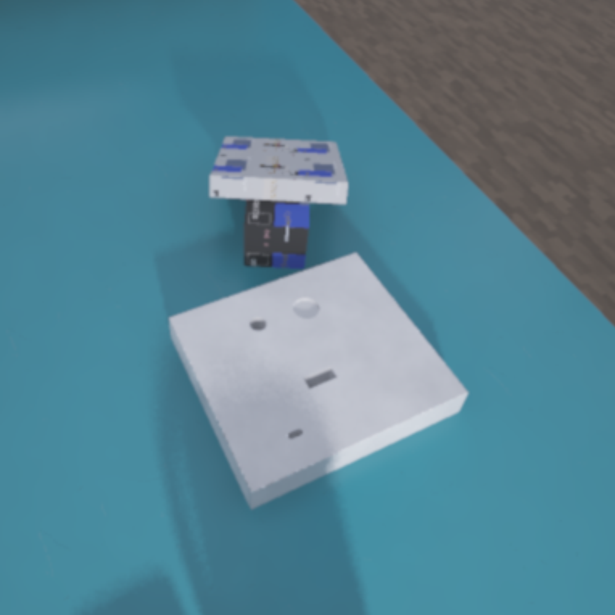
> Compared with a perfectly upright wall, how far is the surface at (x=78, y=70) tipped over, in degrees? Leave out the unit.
90
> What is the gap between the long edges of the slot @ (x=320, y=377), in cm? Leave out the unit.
1
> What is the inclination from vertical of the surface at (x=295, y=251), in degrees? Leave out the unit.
0
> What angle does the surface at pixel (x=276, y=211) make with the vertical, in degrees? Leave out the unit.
90
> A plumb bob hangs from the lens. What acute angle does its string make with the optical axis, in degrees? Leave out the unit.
39
